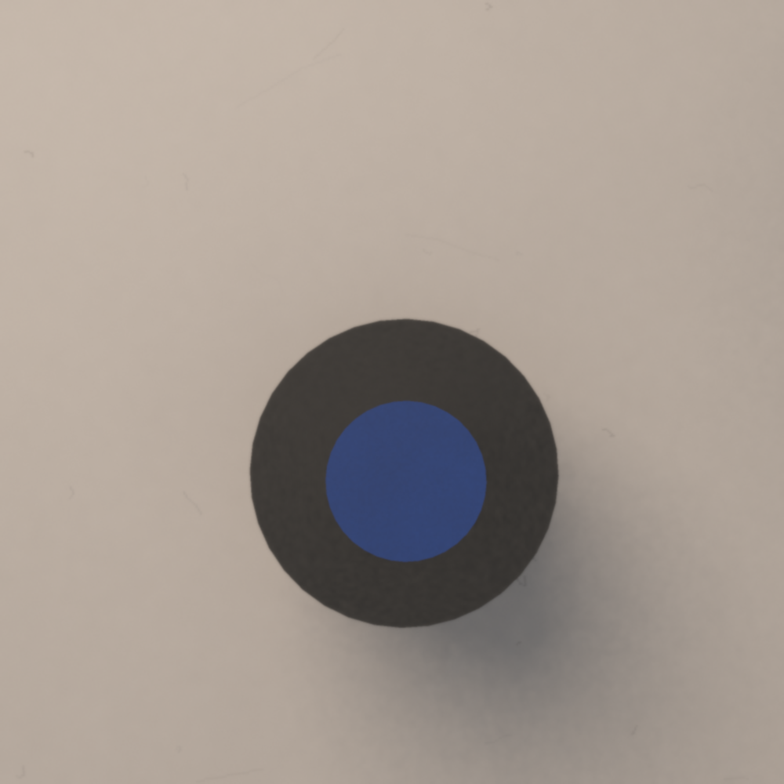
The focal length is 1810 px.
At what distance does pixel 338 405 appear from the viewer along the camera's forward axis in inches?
14.53

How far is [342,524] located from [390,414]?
0.074ft

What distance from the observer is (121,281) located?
0.52 m

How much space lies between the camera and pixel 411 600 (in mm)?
380

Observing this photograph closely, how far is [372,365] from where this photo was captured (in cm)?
37.6

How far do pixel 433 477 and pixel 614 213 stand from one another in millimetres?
202

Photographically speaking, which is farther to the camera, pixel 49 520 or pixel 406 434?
pixel 49 520

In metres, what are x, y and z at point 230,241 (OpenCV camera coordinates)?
(-0.046, -0.043, 0.519)

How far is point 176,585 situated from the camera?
0.52 m

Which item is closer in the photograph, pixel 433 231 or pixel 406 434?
pixel 406 434

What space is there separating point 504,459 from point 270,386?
160mm

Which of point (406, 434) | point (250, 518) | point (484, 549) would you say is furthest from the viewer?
point (250, 518)

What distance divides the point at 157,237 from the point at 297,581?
16.1 centimetres

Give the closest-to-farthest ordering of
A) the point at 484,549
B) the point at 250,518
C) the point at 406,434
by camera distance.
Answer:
the point at 406,434
the point at 484,549
the point at 250,518

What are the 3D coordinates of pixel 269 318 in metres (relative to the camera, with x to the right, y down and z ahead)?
(-0.035, -0.021, 0.519)

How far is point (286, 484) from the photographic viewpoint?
0.38 metres

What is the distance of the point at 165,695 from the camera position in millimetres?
517

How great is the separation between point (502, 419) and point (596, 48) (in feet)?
0.60

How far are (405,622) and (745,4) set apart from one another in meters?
0.23

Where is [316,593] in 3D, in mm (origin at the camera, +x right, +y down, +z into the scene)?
(-16, 43, 390)

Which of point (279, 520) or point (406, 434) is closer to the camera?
point (406, 434)

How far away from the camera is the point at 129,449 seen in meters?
0.52

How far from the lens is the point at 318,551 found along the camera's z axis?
375 mm
